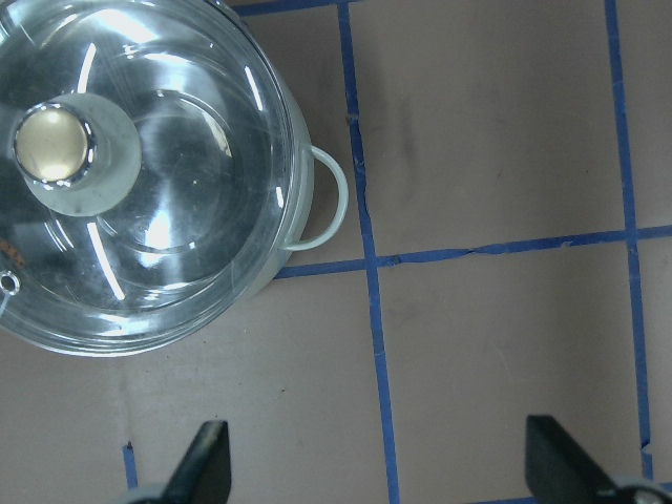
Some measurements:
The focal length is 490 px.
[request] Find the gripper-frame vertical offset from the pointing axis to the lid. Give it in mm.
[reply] up 127 mm
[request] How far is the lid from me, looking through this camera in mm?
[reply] 353 mm
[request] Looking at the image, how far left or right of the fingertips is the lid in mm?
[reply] left 118 mm
